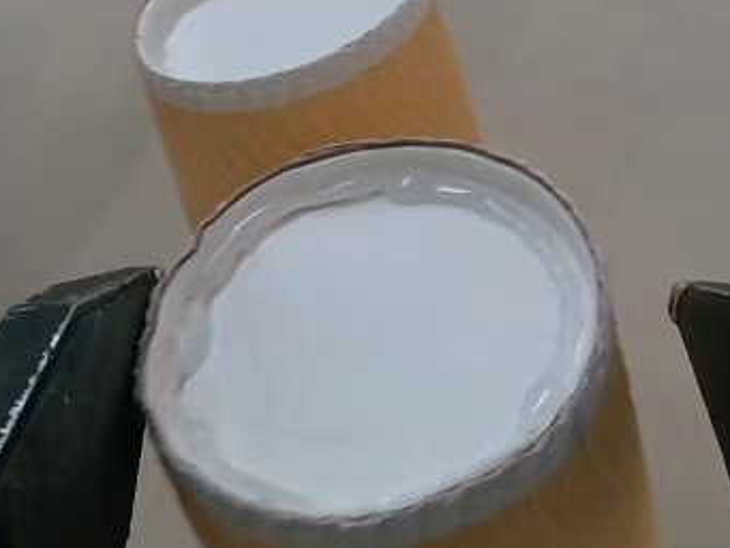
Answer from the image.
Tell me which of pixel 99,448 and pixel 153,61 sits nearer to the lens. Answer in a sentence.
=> Between pixel 99,448 and pixel 153,61, the one closer to the camera is pixel 99,448.
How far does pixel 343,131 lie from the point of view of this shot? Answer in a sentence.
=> The estimated depth of pixel 343,131 from the camera is 14 cm.
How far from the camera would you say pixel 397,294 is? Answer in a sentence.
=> Seen from the camera, pixel 397,294 lies at a depth of 9 cm.
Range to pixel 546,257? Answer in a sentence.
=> The camera sees pixel 546,257 at a depth of 8 cm.
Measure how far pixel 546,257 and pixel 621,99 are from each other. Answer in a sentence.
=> The distance separating pixel 546,257 and pixel 621,99 is roughly 16 cm.
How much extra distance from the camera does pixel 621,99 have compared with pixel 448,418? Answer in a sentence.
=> Taking pixel 448,418 as the reference, pixel 621,99 is farther away by 16 cm.
